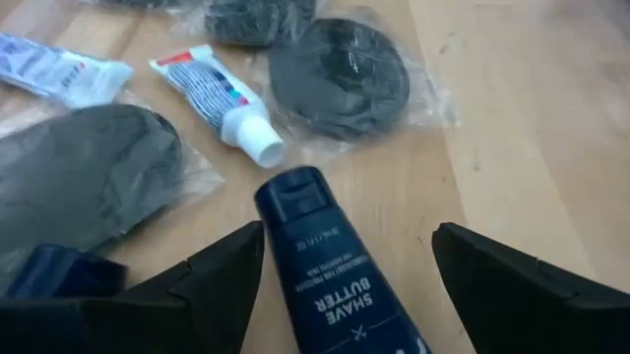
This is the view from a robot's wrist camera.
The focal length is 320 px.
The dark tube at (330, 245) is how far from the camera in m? About 0.104 m.
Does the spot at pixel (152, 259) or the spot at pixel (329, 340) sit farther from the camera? The spot at pixel (152, 259).
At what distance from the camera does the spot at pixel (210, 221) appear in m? About 0.143 m.
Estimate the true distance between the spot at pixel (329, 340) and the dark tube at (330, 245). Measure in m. About 0.028 m.
